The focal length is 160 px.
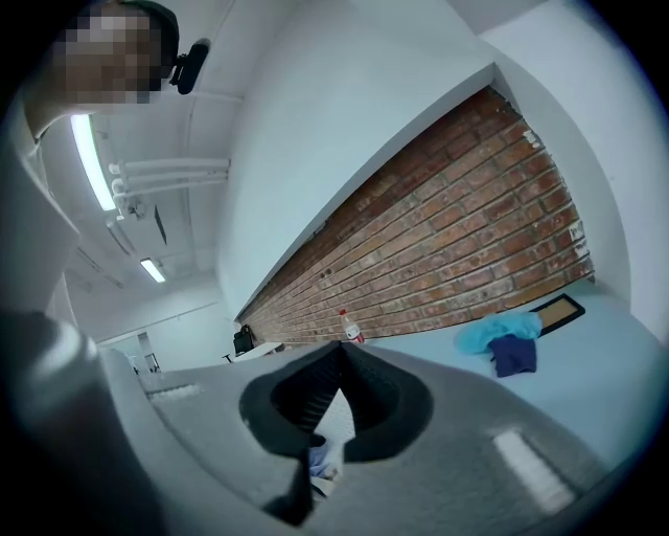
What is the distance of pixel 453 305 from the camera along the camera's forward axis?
50.8 cm

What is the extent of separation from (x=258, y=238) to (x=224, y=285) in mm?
2754

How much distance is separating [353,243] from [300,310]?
79.2cm

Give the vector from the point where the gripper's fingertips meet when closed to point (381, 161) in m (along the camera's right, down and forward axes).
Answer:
(0.155, -0.410, 0.384)

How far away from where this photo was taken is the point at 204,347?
2.970 m

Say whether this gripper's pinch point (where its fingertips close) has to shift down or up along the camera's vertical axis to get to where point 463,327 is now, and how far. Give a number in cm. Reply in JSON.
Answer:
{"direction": "down", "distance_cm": 17.9}

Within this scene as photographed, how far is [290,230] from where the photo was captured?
0.843m

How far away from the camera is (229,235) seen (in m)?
1.796

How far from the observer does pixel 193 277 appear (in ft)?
11.052

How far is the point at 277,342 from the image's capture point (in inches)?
74.72

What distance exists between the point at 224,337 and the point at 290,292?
11.679ft

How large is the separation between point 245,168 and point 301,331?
1.511 meters

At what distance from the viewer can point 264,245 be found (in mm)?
1106

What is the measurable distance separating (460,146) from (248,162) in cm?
139.6

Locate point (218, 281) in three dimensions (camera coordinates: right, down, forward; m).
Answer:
(-3.114, 0.450, 3.540)

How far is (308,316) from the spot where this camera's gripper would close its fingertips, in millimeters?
1167

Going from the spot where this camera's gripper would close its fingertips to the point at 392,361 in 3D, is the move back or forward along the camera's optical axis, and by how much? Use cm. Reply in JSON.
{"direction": "back", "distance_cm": 3.0}

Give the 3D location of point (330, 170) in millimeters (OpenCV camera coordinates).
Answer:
(-31, -366, 568)

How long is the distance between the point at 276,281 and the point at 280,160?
1.023 meters

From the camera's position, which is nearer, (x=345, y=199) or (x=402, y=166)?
(x=402, y=166)

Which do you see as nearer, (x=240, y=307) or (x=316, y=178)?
(x=316, y=178)

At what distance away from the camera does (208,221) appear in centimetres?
229.5

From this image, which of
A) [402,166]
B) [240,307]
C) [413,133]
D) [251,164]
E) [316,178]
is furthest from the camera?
[240,307]

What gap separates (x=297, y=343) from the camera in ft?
4.868

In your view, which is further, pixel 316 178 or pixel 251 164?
pixel 251 164

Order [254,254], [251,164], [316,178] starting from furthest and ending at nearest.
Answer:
[254,254]
[251,164]
[316,178]

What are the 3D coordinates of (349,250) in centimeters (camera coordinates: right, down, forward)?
(5.4, -6.5, 77.8)
